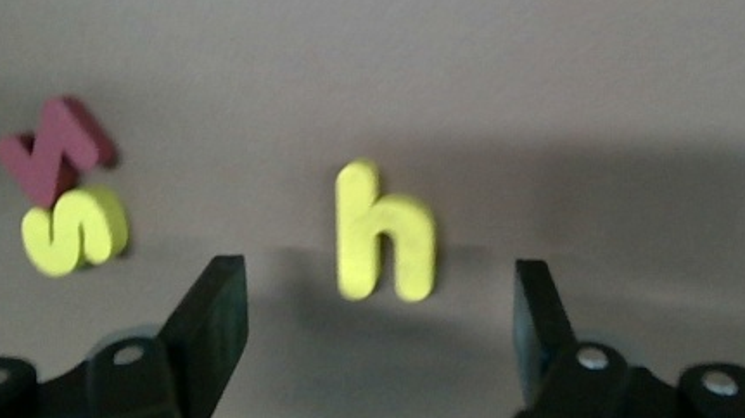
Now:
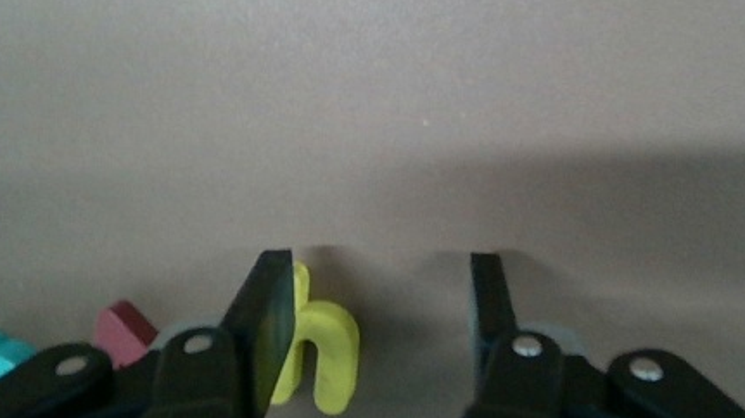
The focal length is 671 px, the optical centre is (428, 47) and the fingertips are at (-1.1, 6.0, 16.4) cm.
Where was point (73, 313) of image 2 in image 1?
[20, 103]
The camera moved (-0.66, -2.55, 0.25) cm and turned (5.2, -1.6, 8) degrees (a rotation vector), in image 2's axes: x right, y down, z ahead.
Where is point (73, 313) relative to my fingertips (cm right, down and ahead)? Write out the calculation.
Same point in image 1: (20, 103)
Lens distortion: small
Corrected for the turn = (20, 103) rotated by (-5.2, 1.6, -8) degrees = (55, 219)
Disparity in y = 219 - 313 = -94 px
Pixels from centre = 219 - 47 = 172 px
Depth = (focal length * move down - pixels from centre * move ahead) / disparity = (671 * (-2.55) - 172 * 0.25) / (-94) = (-1711.05 - 43) / (-94) = -1754.05 / (-94) = 18.7 cm
Right of the camera = (x - centre x) * depth / focal length = (73 - 428) * 18.7 / 671 = -9.9 cm
Down from the camera = (y - centre y) * depth / focal length = (313 - 47) * 18.7 / 671 = 7.4 cm
Offset = (right, down, depth) - fingertips = (-9.9, 7.4, 18.7) - (-1.1, 6.0, 16.4) = (-8.8, 1.4, 2.3) cm
Is that point where the fingertips would close? no
